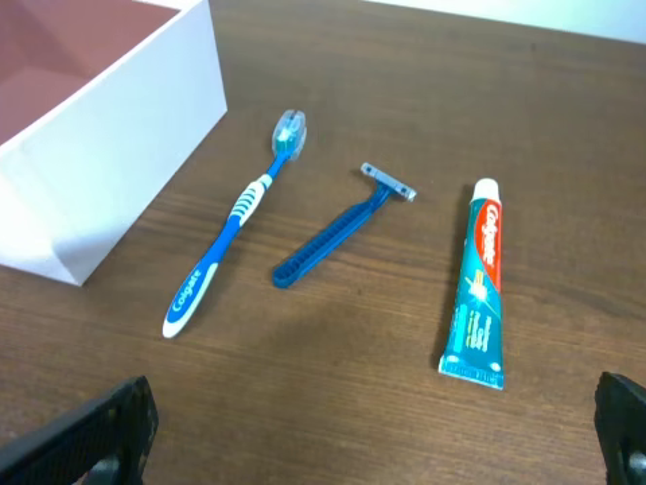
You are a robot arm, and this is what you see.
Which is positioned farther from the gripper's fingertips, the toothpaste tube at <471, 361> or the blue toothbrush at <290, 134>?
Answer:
blue toothbrush
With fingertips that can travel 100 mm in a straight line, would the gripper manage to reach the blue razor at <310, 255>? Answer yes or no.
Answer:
No.
